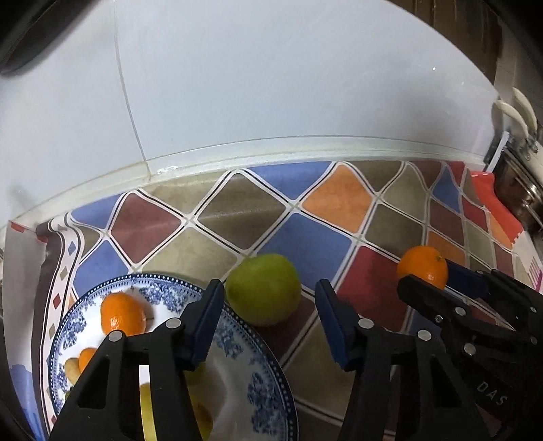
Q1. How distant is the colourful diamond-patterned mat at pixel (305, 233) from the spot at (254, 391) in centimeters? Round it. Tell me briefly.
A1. Best guess: 14 centimetres.

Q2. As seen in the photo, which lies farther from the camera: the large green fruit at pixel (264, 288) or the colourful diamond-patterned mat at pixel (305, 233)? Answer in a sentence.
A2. My answer is the colourful diamond-patterned mat.

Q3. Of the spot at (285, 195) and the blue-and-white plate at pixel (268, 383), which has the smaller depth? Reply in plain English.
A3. The blue-and-white plate at pixel (268, 383), by the look of it.

